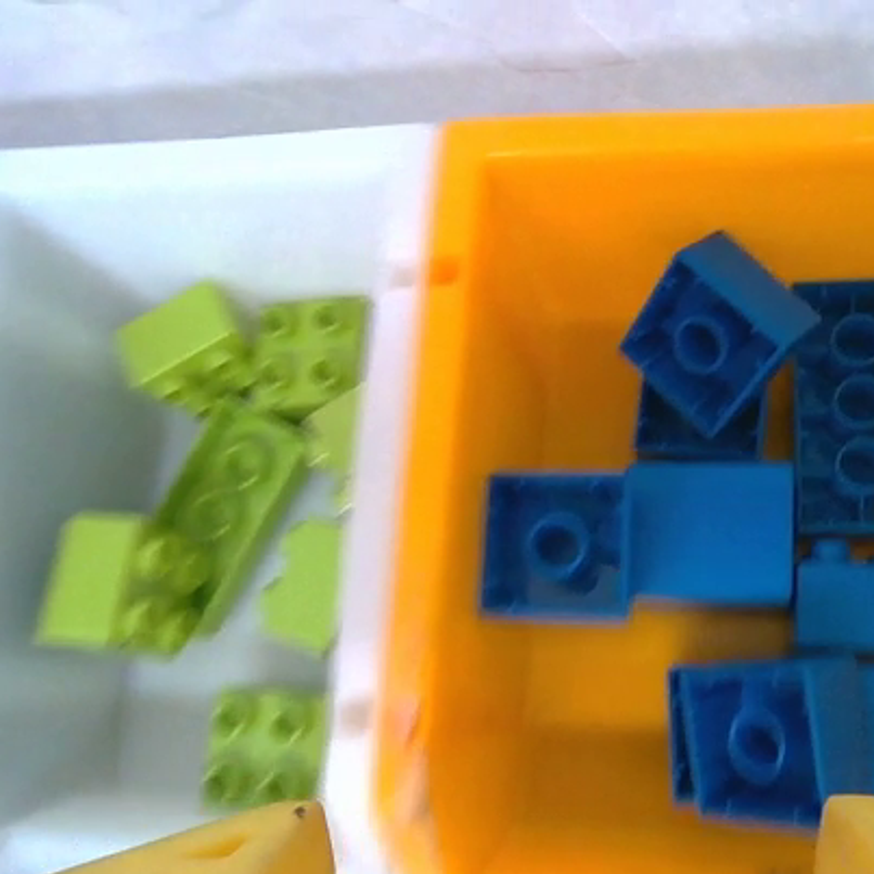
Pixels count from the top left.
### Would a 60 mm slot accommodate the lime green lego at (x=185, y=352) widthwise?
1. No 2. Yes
2

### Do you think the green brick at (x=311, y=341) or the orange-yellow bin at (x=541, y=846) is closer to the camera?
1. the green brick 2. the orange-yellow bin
2

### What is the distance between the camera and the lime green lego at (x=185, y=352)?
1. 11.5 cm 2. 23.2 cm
2

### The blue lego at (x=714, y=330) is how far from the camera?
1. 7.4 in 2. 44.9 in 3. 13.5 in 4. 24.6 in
1

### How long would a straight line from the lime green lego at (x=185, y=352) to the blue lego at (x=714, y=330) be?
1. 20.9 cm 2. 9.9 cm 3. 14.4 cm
3

